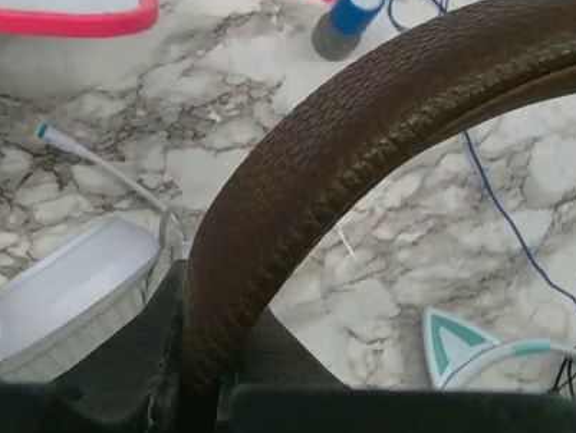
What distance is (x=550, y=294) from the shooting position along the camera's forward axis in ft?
1.49

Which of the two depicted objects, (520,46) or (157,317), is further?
(157,317)

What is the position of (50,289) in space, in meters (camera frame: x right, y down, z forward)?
(-0.109, 0.034, 0.280)

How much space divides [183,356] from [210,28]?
374mm

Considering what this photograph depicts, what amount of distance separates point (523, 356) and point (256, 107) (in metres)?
0.25

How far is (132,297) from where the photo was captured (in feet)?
0.96

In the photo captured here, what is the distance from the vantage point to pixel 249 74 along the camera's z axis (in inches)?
16.85

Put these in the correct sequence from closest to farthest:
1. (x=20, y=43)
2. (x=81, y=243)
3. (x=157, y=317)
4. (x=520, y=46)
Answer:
(x=520, y=46) < (x=157, y=317) < (x=81, y=243) < (x=20, y=43)

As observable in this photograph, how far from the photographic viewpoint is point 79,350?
279mm

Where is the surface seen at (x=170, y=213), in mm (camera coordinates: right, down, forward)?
(-76, -2, 394)

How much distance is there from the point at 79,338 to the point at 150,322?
19.6 centimetres

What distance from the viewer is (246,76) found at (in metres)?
0.43

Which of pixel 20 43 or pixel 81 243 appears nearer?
pixel 81 243

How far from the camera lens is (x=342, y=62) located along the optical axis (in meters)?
0.45

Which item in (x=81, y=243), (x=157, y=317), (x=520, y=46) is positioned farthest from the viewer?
(x=81, y=243)

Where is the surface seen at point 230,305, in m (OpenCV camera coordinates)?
(-0.008, 0.012, 0.085)

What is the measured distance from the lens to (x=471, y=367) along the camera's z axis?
0.40 metres

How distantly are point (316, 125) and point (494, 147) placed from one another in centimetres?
40.8

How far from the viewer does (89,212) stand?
1.257 feet

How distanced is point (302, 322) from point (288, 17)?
0.21 meters

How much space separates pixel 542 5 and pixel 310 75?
365 mm

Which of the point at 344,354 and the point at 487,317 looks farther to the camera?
the point at 487,317

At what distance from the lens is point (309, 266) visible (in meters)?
0.41
